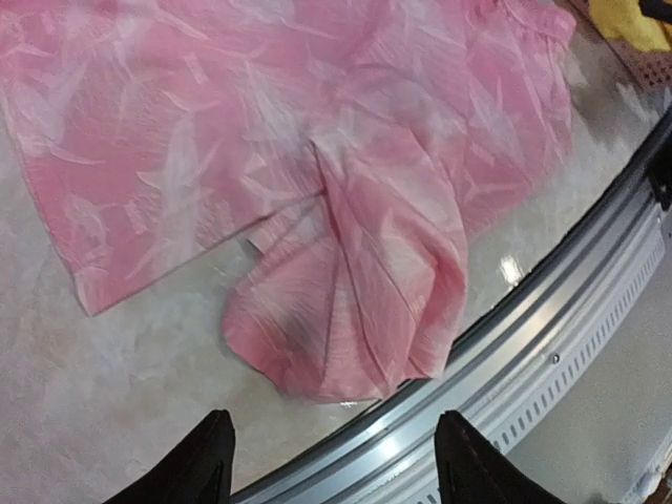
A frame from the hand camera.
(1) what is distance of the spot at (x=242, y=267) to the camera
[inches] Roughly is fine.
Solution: Its depth is about 9 inches.
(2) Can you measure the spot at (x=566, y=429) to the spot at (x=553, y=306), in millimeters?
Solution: They're about 149 millimeters apart.
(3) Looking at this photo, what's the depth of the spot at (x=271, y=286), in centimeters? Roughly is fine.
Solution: Roughly 22 centimeters from the viewpoint.
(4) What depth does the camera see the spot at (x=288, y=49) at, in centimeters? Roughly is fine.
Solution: It's about 24 centimeters away.
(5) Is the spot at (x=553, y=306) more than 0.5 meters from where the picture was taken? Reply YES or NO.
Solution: NO.
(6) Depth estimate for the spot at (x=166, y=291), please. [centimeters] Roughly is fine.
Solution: Somewhere near 22 centimeters.
